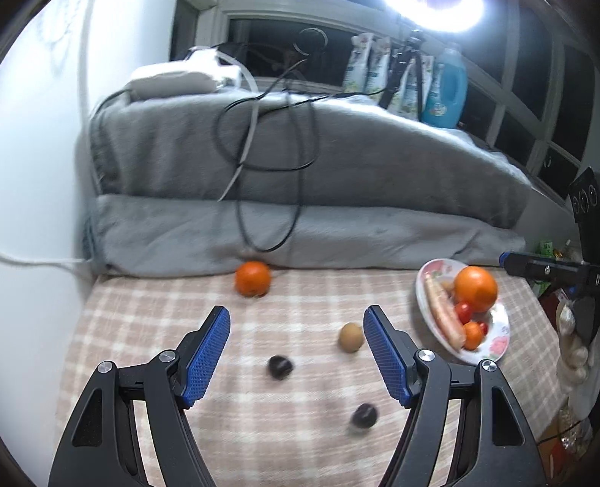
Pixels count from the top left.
What's the distance to the spot at (420, 322) from the camera position (millimetres)? Answer: 264 mm
From where this photo was taken, how far away is the spot at (473, 311) (millimetres)? Answer: 256 mm
between the spot at (482, 224) and the spot at (356, 338) which is further from camera Answer: the spot at (482, 224)
